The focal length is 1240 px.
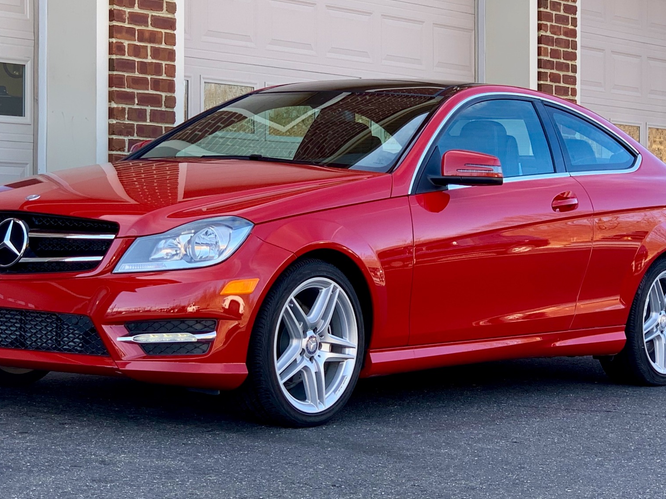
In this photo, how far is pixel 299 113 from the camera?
230 inches

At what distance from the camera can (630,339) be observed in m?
6.39

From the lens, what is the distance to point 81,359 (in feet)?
14.5

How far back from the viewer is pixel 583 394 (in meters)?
6.15

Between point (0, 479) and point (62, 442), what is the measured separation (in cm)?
55

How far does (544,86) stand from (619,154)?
13.7 feet

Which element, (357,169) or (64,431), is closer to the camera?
(64,431)

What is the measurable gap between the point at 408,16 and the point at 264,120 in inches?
178

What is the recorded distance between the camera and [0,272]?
458 cm

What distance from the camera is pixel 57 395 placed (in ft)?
17.3

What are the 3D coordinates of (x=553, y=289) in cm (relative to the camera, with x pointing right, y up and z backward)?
(103, -19, -581)

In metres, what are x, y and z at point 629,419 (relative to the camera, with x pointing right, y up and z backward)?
(1.27, -0.73, -5.38)

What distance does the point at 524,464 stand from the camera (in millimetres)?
4290

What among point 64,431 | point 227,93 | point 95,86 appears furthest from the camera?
point 227,93

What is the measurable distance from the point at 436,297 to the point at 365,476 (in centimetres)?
138

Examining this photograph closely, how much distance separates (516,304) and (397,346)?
2.52 feet

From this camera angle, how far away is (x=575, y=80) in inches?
428

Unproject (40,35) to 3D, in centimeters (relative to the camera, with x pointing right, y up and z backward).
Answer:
(-183, 134, -772)

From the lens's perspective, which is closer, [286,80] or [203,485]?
[203,485]

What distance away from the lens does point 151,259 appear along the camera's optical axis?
4.40m

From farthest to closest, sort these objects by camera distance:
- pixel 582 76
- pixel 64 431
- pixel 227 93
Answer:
pixel 582 76, pixel 227 93, pixel 64 431

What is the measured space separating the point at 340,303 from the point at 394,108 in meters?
1.23

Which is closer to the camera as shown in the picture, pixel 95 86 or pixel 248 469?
pixel 248 469
